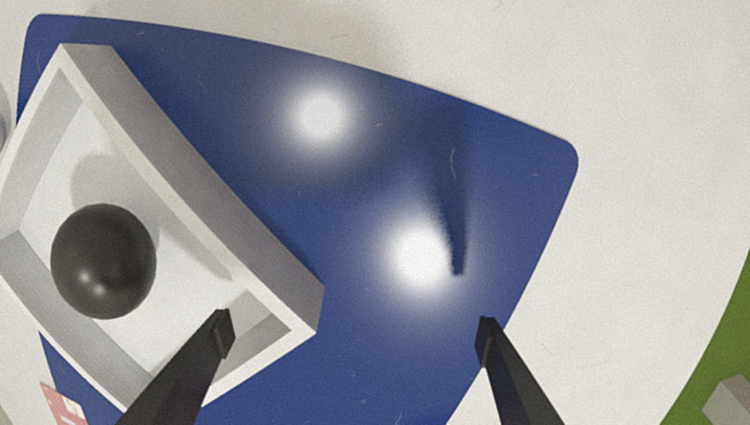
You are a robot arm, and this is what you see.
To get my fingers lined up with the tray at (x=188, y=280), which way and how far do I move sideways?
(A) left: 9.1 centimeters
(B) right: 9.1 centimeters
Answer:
(A) left: 9.1 centimeters
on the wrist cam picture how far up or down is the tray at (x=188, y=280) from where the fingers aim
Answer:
Up: 0.5 centimeters
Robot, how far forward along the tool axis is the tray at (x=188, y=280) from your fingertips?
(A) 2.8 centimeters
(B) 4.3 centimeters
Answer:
(A) 2.8 centimeters
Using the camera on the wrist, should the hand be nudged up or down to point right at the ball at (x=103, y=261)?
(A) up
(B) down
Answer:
(A) up
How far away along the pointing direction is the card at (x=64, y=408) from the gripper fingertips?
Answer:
2.0 centimeters
